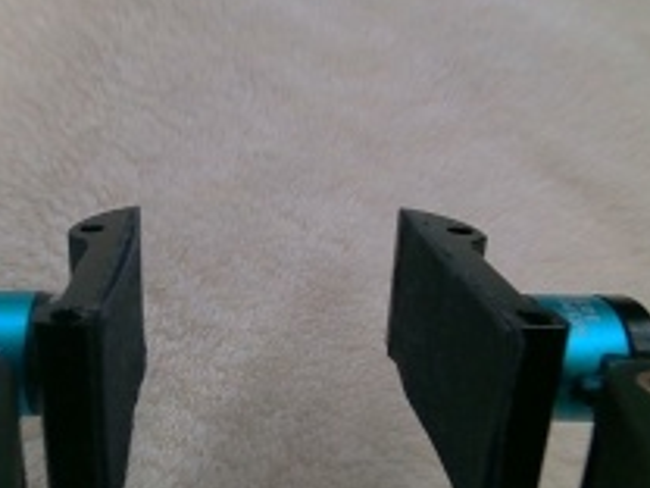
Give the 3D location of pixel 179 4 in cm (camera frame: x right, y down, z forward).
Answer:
(-3.8, -6.3, 17.3)

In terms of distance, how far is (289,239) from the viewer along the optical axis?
14.8 cm

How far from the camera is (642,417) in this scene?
7.0 centimetres

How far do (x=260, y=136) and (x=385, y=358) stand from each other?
58 mm

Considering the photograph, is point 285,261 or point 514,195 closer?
point 285,261

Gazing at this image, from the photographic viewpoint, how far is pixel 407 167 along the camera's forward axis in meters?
0.16

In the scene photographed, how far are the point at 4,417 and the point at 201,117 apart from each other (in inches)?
4.30

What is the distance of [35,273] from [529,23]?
14.6cm

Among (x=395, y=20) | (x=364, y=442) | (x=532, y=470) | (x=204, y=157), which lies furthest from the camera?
(x=395, y=20)

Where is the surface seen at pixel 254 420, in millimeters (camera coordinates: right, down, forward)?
(-14, 33, 128)

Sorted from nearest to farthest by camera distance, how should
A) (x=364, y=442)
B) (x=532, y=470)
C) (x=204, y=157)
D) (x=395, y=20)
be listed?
(x=532, y=470) → (x=364, y=442) → (x=204, y=157) → (x=395, y=20)

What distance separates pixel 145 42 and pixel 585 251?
0.11m

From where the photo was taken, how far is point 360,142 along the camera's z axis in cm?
16.4

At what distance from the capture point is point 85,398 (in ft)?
0.23

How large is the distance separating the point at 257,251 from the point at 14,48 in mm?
80

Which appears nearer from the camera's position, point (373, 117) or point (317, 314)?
point (317, 314)

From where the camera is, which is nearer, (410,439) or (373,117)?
(410,439)

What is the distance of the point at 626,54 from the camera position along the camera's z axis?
0.20 meters

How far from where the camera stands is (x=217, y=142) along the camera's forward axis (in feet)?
0.51

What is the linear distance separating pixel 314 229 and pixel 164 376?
4.6 centimetres

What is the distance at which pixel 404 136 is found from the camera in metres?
0.17

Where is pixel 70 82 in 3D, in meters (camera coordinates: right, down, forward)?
(-0.061, -0.039, 0.154)

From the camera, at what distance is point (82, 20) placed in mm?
164
